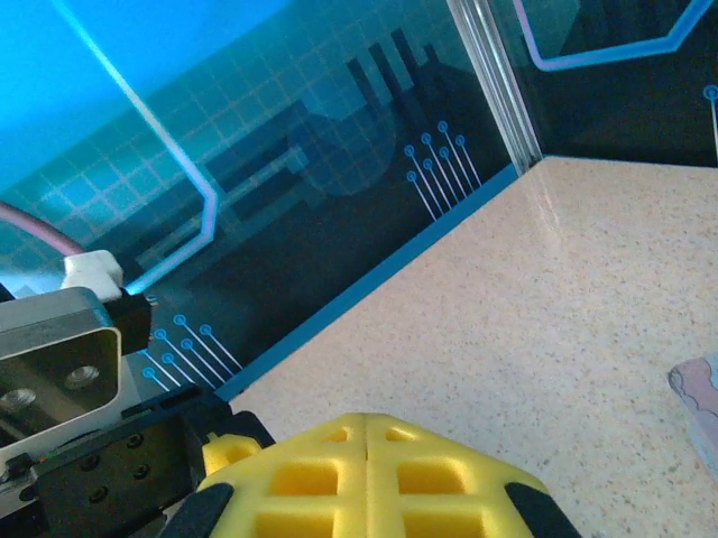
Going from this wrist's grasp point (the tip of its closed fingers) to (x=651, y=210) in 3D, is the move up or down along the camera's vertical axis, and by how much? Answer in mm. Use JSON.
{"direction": "up", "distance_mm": 111}

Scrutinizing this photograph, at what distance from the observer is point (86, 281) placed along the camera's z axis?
0.497 ft

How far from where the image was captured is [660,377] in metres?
0.361

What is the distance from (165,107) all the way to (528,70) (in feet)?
1.851

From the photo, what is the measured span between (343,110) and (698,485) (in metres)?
0.619

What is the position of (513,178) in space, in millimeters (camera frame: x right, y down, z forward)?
(276, -172, 792)

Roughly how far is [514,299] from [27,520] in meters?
0.478

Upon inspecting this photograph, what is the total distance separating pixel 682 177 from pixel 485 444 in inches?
16.51

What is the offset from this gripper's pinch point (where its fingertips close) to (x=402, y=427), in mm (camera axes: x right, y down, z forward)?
(6, -5, -10)

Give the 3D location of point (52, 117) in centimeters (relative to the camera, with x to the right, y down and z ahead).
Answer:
(-39.5, -20.1, 55.6)

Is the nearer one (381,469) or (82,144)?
(381,469)

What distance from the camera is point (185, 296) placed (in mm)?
684

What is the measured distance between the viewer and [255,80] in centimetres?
63.2

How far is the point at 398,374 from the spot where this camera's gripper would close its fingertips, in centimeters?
44.3

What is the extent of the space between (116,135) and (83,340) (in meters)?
0.560

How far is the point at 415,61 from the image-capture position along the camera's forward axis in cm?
70.9

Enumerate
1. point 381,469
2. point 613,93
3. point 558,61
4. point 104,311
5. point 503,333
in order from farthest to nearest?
point 558,61 → point 613,93 → point 503,333 → point 104,311 → point 381,469

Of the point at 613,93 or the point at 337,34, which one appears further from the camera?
the point at 337,34

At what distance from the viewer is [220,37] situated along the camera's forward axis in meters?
0.600

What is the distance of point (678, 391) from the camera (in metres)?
0.270

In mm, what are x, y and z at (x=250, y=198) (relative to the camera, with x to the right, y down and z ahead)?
(-170, -115, 678)

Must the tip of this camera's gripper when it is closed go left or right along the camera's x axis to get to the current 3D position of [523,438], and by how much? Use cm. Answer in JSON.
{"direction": "right", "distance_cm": 14.1}

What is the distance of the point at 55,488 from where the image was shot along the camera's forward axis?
0.493 ft

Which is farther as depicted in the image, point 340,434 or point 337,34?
point 337,34

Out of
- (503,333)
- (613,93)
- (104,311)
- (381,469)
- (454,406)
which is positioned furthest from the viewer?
(613,93)

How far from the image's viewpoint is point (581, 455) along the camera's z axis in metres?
0.344

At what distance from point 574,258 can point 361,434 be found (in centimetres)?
51.6
